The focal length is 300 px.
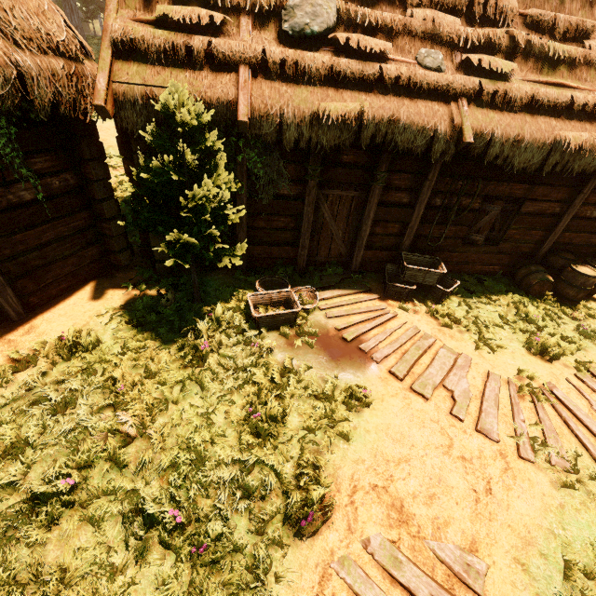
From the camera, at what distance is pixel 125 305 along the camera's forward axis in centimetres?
582

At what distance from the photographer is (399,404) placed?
482cm

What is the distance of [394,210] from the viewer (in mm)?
6793

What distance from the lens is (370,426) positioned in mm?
4461

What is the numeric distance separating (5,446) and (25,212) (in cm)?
354

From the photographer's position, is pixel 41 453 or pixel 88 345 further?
pixel 88 345

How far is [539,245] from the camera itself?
7.99 meters

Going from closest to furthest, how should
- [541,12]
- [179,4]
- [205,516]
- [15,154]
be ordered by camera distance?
1. [205,516]
2. [15,154]
3. [179,4]
4. [541,12]

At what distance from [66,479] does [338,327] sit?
15.0 feet

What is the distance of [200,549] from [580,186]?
1016cm

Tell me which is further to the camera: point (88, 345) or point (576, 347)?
point (576, 347)

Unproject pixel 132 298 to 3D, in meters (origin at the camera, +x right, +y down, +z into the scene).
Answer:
(-3.36, 0.01, 6.05)

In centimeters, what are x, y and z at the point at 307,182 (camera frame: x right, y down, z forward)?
(20, -238, 612)

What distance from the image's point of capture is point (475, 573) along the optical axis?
11.5ft

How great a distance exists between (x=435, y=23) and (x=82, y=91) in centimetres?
626

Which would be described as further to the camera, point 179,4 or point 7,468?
point 179,4

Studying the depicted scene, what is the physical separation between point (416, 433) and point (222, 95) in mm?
6091

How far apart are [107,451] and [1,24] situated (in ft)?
17.6

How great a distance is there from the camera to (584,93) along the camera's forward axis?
6.07 m

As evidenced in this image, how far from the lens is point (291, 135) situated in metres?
5.22

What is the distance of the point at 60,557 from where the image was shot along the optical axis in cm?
322

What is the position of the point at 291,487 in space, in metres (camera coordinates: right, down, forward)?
(-0.08, 2.37, 3.73)

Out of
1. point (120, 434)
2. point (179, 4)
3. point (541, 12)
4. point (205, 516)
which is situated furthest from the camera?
point (541, 12)
